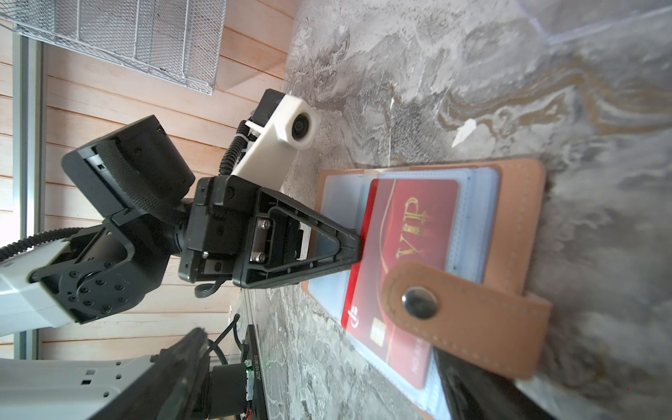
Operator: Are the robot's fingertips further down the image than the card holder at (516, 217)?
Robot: Yes.
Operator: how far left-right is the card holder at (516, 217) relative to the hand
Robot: For the card holder at (516, 217): 6.5 centimetres right.
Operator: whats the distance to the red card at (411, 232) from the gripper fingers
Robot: The fingertips are 5.9 centimetres from the red card at (411, 232).
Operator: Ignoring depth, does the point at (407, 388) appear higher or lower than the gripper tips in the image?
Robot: In the image, the point at (407, 388) appears lower than the gripper tips.
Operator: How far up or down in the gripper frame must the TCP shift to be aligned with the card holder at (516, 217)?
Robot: Around 5.0 centimetres up, I think.
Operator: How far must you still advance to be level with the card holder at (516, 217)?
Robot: Approximately 0.7 centimetres.
